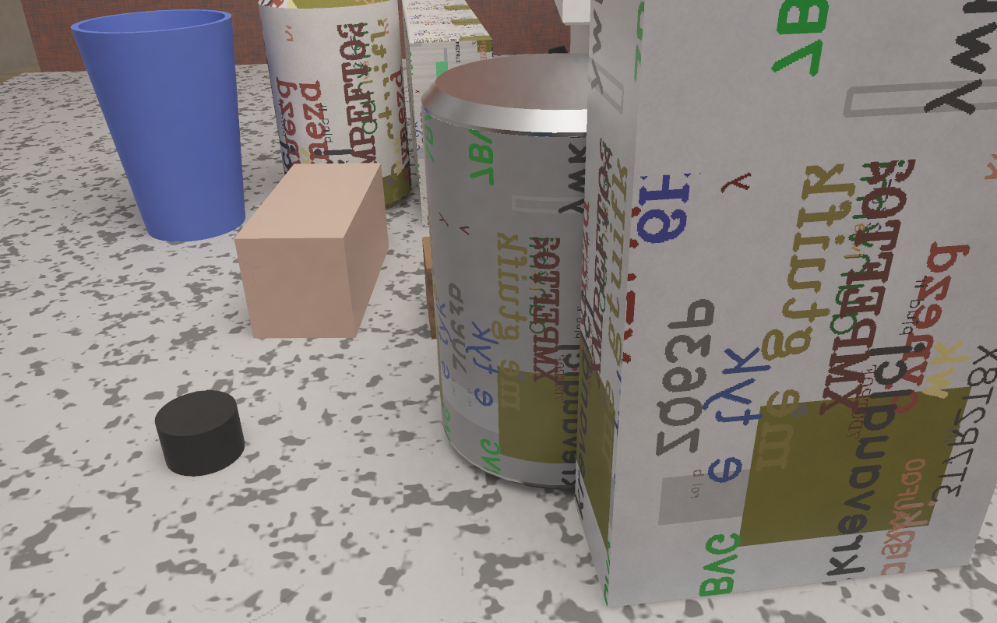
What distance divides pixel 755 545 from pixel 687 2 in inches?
4.92

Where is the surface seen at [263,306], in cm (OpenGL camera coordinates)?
(-9.0, 0.2, -30.6)

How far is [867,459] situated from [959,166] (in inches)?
2.69

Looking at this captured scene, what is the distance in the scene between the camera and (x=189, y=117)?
14.50 inches

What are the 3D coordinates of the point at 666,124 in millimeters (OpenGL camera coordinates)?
(29, 32, -137)

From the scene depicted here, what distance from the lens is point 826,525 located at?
0.189 meters

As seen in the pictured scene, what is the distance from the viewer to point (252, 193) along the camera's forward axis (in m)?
0.459

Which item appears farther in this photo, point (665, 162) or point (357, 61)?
point (357, 61)

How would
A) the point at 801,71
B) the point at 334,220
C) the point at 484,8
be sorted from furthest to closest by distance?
the point at 484,8 > the point at 334,220 > the point at 801,71

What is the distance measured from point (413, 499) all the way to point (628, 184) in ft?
0.407

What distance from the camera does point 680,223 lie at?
0.147 meters

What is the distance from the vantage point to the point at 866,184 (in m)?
0.148

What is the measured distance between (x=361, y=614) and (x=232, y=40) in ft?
0.956

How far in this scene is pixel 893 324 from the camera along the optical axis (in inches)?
6.44

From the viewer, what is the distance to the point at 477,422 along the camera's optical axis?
226 mm

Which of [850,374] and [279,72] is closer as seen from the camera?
[850,374]

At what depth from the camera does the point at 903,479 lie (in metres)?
0.185
